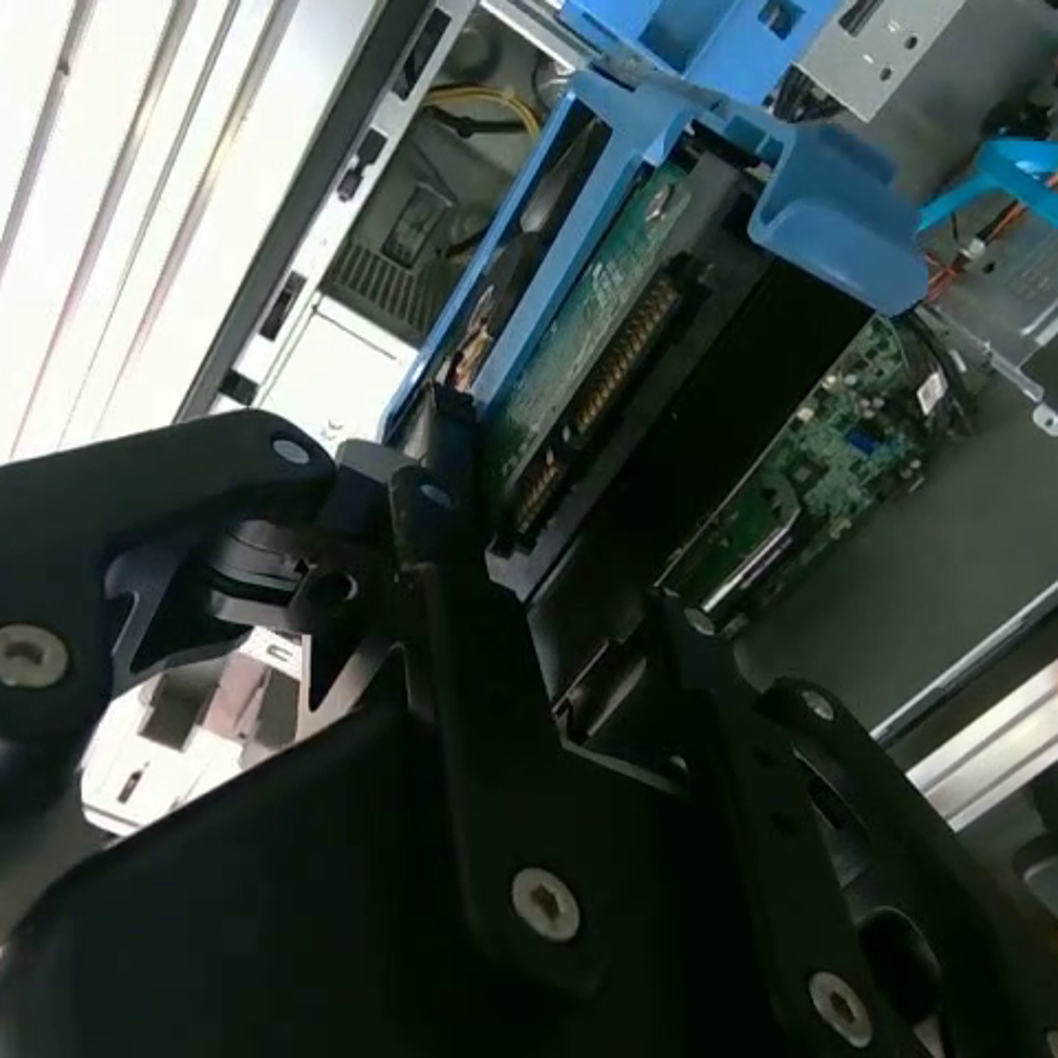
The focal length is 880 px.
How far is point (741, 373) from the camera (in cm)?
11.6
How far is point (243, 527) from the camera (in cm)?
10.4
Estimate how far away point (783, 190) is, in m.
0.10
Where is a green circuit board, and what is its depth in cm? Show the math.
Position in the image: (624, 265)
Edge pixels: (485, 483), (682, 170)
Span in the image = √((682 - 485)² + (483 - 170)²) = 370 px
Physical span ≈ 5.4 cm
Depth = focal length · physical span / span in the image = 880 · 5.4 / 370 = 12.8 cm
